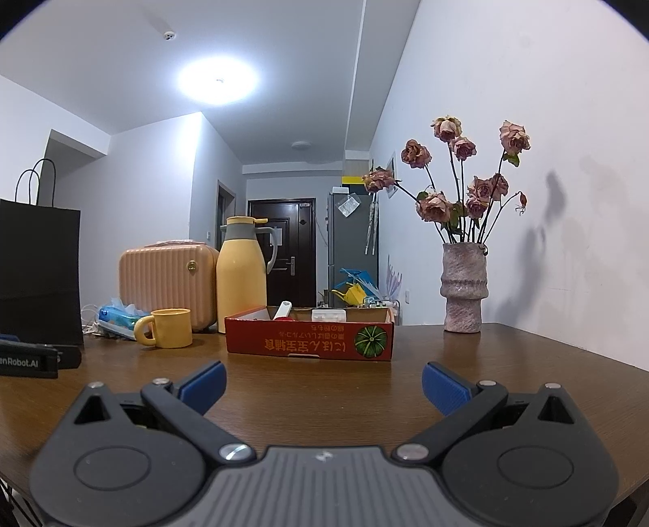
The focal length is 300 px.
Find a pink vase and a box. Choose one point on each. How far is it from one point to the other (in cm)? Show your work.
Pink vase: at (465, 260), depth ≈ 73.7 cm
Box: at (366, 335), depth ≈ 54.2 cm
Difference across the image ≈ 33.8 cm
Depth difference = 73.7 - 54.2 = 19.5 cm
Straight-line distance = √(difference across the image² + depth difference²) = √(33.8² + 19.5²) = 39.0 cm
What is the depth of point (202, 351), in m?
0.60
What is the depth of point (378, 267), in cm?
340.1
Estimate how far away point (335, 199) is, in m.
3.38
